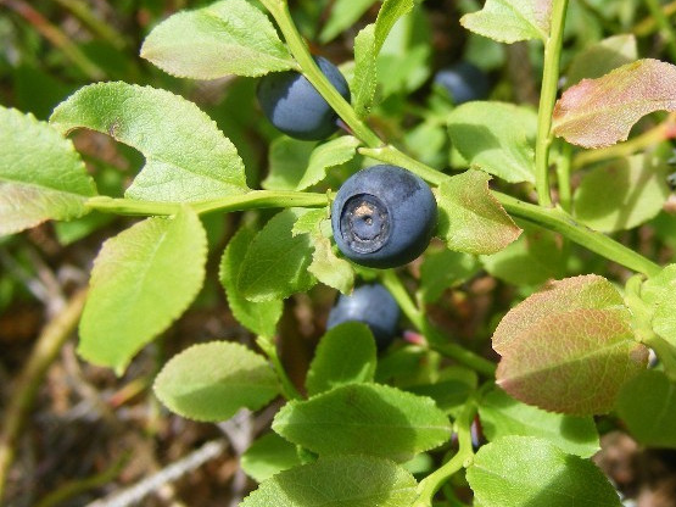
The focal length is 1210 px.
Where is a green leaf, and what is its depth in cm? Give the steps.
Position in the image: (160, 140)
Edge pixels: (74, 94), (247, 189)
Size in pixels = √((247 − 74)² + (189 − 94)²) = 197 px
Actual size ≈ 1.4 cm
Distance = focal length × actual size / size in pixels = 1210 × 1.4 / 197 = 8.6 cm
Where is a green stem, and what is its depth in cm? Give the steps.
Position in the image: (532, 215)
Edge pixels: (359, 149), (659, 268)
Size in pixels = √((659 − 359)² + (268 − 149)²) = 323 px
Actual size ≈ 2.6 cm
Distance = focal length × actual size / size in pixels = 1210 × 2.6 / 323 = 9.7 cm
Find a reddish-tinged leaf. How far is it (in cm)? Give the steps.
Position in the image: (571, 361)
Edge pixels: (496, 378), (643, 346)
Size in pixels = √((643 − 496)² + (378 − 346)²) = 150 px
Actual size ≈ 1.0 cm
Distance = focal length × actual size / size in pixels = 1210 × 1.0 / 150 = 8.1 cm
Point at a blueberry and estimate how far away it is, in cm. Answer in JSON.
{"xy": [384, 217], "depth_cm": 8.4}
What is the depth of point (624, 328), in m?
0.09
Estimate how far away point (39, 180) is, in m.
0.08
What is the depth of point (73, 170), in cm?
8.2
